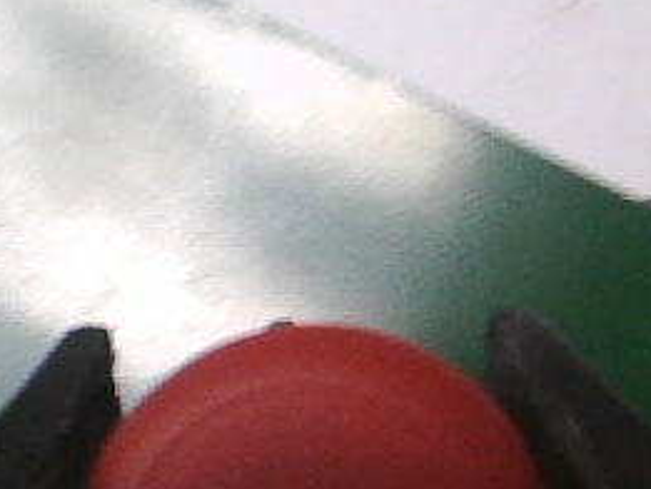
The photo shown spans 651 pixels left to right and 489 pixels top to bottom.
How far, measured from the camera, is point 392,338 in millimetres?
98

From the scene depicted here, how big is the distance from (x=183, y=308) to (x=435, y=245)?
0.043 meters

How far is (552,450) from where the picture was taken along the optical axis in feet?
0.307

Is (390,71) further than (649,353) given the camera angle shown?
Yes

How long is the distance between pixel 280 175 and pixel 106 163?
3.0cm

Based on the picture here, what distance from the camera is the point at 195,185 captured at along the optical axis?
8.14 inches

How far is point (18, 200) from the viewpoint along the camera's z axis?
207mm

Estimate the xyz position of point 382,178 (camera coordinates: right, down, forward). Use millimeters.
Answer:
(10, -11, 206)

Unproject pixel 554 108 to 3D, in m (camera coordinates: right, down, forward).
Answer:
(0.052, -0.031, 0.279)

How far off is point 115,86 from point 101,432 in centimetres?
11.9

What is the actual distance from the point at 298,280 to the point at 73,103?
0.161 ft

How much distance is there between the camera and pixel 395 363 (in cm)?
9.4

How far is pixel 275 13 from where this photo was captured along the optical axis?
0.284 metres

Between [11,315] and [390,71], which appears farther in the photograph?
[390,71]

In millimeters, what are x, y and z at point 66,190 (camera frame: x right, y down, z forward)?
(-44, -9, 207)

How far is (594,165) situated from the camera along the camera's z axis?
0.911 feet

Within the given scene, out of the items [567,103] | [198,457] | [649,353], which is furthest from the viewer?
[567,103]

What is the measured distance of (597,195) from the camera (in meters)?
0.205

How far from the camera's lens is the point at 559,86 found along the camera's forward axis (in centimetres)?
28.0

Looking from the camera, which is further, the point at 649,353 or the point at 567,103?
the point at 567,103

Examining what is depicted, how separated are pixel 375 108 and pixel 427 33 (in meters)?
0.081

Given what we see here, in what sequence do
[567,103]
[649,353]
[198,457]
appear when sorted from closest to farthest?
[198,457] < [649,353] < [567,103]

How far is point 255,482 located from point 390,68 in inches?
7.92
